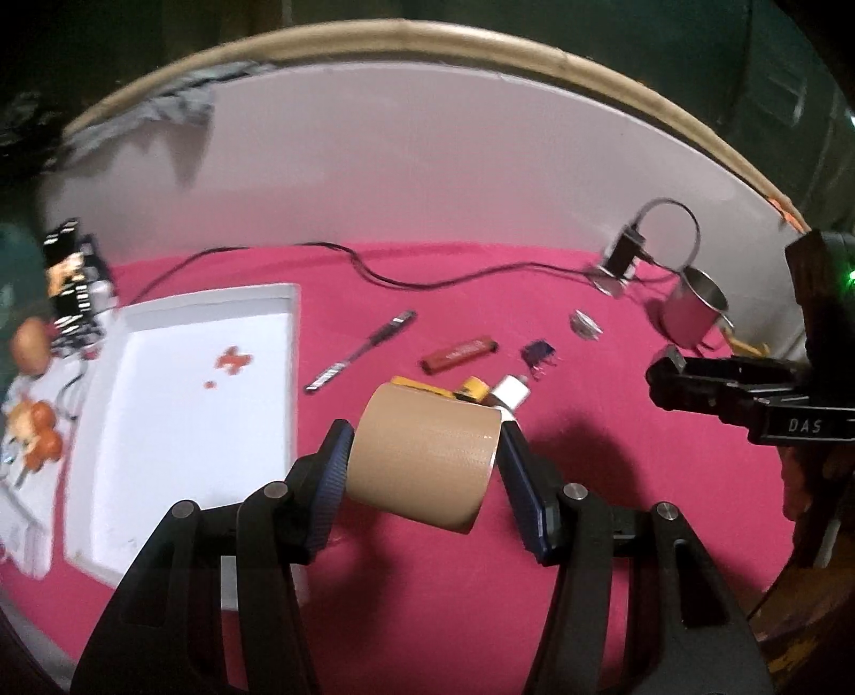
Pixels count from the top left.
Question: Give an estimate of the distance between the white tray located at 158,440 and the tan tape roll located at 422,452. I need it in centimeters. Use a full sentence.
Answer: Measured point to point, the white tray located at 158,440 and the tan tape roll located at 422,452 are 30 centimeters apart.

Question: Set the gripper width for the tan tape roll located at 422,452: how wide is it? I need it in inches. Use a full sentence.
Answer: The physical width of the tan tape roll located at 422,452 comes out to 2 inches.

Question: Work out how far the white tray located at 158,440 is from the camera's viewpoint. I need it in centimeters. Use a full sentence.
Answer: The white tray located at 158,440 is at a depth of 24 centimeters.

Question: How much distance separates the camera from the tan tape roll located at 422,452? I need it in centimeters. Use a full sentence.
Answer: Seen from the camera, the tan tape roll located at 422,452 lies at a depth of 11 centimeters.

